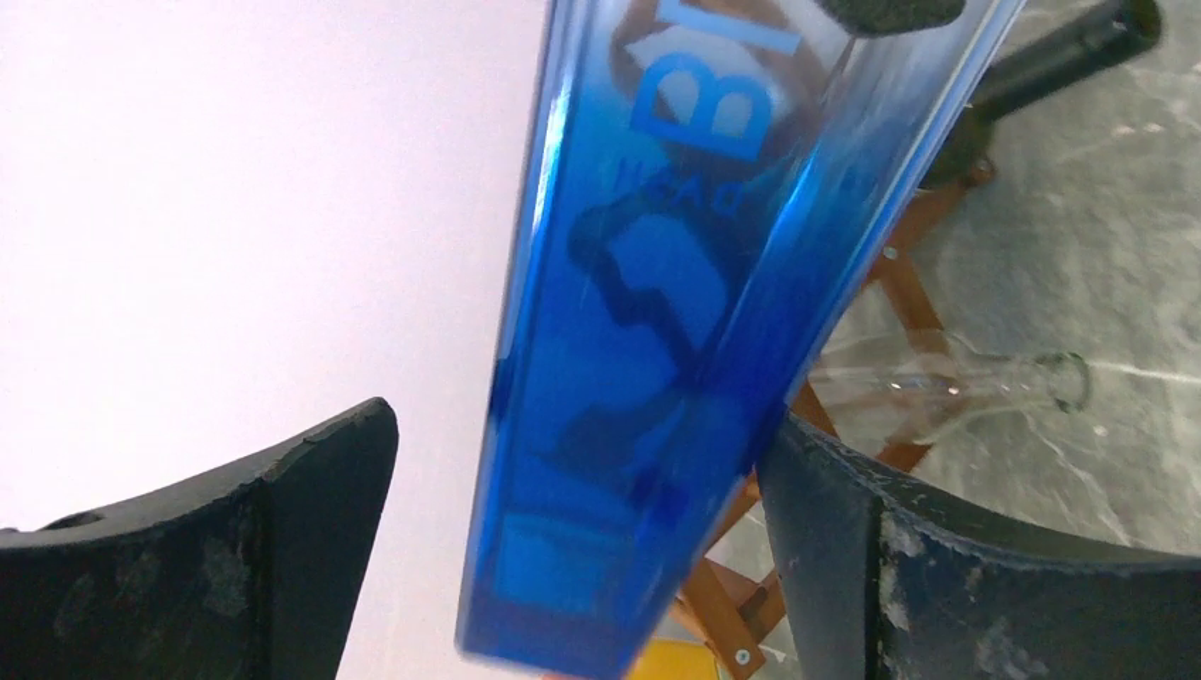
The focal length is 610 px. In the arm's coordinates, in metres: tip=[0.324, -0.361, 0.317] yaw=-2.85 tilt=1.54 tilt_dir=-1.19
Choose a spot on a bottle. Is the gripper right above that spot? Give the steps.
Bottle: at (907, 383)
Spot straight below the gripper: right of the image
Offset right in the image: about -0.082 m
Offset up in the image: about 0.101 m
Image right, in the arm's axes = (cos(yaw), sin(yaw)) = (cos(-2.85), sin(-2.85)) = (-0.958, -0.287)
Image up, in the arm's axes = (-sin(yaw), cos(yaw)) = (0.287, -0.958)
Move = offset right * image right + offset up * image up = -0.082 * (-0.958, -0.287) + 0.101 * (0.287, -0.958) = (0.108, -0.073) m
Goal = tip + move = (0.324, -0.361) + (0.108, -0.073) = (0.432, -0.434) m
Length of the move = sqrt(0.108^2 + (-0.073)^2) = 0.130 m
Lined up (within 0.02 m)? 0.130 >= 0.02, so no
